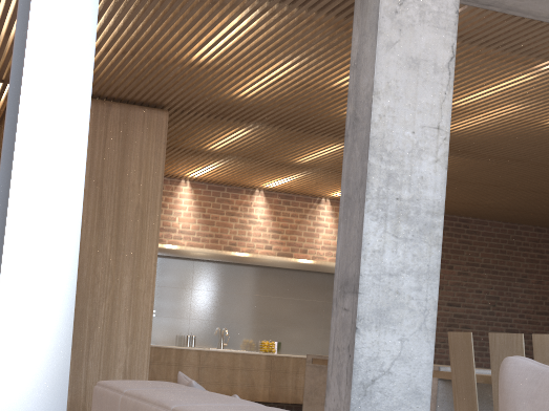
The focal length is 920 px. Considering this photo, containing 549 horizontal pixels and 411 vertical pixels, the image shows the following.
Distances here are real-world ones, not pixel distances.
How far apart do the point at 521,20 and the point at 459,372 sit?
2.50m

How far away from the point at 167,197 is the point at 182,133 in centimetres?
283

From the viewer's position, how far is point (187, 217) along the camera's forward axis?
43.5ft

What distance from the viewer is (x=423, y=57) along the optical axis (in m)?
5.67

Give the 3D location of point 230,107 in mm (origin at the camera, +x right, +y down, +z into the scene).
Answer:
(-439, -949, 9199)

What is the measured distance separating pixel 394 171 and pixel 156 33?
2551mm

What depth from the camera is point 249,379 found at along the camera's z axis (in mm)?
12206

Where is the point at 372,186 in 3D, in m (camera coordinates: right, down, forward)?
(0.56, -0.11, 5.45)

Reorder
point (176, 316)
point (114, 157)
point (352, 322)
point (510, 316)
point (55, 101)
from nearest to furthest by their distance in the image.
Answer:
point (55, 101)
point (352, 322)
point (114, 157)
point (176, 316)
point (510, 316)

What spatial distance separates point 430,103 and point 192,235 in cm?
795

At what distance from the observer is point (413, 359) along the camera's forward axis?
543cm

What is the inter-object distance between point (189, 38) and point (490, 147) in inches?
166

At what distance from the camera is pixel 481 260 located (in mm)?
15054

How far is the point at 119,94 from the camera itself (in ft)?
29.5

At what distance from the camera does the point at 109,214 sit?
880 centimetres

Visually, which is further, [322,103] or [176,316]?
[176,316]

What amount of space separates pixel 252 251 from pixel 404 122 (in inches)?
321

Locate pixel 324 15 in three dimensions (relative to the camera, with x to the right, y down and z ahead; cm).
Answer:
(34, -129, 660)

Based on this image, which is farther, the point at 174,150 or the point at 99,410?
the point at 174,150

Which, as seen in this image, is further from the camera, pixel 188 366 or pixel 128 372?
pixel 188 366

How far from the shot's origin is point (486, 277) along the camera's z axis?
1506 centimetres

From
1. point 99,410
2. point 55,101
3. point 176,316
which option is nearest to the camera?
point 55,101

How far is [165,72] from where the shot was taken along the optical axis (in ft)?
26.6
